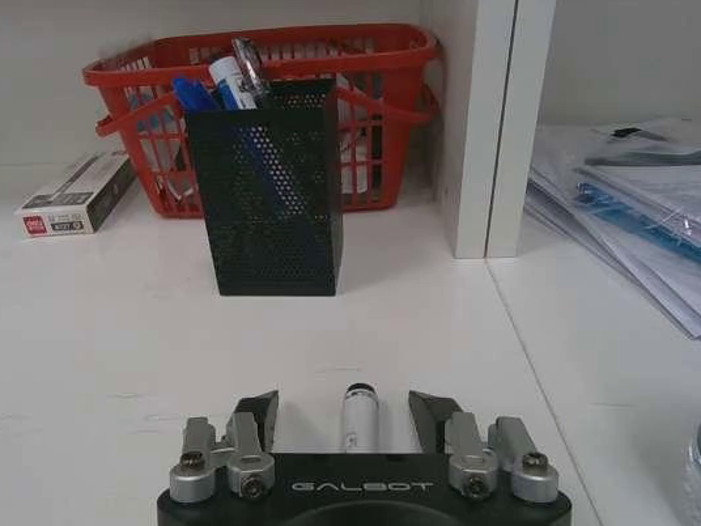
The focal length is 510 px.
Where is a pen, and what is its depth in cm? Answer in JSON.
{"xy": [357, 416], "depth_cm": 20.1}
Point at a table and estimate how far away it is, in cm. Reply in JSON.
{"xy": [64, 365], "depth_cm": 25.9}
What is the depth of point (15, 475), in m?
0.204
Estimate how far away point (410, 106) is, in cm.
34.3
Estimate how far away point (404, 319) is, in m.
0.274
